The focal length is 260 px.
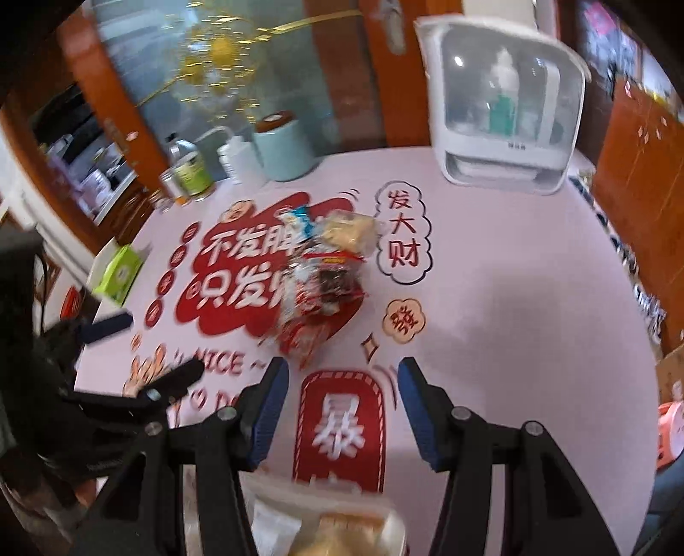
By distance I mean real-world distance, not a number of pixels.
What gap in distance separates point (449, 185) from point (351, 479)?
452 millimetres

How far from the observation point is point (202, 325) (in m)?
0.352

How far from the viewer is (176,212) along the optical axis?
0.576 metres

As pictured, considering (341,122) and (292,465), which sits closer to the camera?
(292,465)

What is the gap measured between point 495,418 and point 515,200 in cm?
35.0

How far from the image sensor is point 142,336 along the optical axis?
1.216 feet

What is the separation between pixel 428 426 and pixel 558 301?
1.033ft

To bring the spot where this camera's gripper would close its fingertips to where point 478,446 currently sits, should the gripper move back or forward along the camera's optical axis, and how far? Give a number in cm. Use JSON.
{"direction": "back", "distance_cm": 7.3}

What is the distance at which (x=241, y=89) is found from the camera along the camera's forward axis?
1.352 ft

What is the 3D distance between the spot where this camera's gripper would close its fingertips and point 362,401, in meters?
0.148

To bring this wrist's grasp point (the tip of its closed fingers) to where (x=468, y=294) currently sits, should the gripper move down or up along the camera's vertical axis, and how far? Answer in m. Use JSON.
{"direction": "up", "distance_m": 0.037}

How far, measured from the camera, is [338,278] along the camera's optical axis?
0.311 meters

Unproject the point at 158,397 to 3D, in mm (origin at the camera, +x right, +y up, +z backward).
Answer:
(-93, -52, -100)

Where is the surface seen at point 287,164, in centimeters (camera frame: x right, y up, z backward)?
(-11.1, 26.0, -47.1)

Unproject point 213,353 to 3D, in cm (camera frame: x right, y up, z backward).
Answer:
(-17.9, -8.1, -32.3)

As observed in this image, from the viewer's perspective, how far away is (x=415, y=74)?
1.176 ft

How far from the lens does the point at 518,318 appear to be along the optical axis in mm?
259

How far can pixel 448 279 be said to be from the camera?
0.308 meters

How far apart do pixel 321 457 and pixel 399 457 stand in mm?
79

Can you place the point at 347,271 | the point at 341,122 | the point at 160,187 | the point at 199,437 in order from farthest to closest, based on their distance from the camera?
1. the point at 160,187
2. the point at 341,122
3. the point at 347,271
4. the point at 199,437

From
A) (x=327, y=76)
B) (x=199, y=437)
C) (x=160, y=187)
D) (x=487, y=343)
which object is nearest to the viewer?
(x=199, y=437)

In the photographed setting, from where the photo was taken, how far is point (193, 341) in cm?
34.0

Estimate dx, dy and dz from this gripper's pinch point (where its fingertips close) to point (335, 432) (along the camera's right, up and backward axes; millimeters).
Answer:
(-9, -105, -114)

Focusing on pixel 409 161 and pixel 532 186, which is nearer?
pixel 532 186

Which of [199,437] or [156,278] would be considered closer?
[199,437]

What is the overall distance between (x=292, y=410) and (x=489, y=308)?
10.06 inches

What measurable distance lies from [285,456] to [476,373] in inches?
8.73
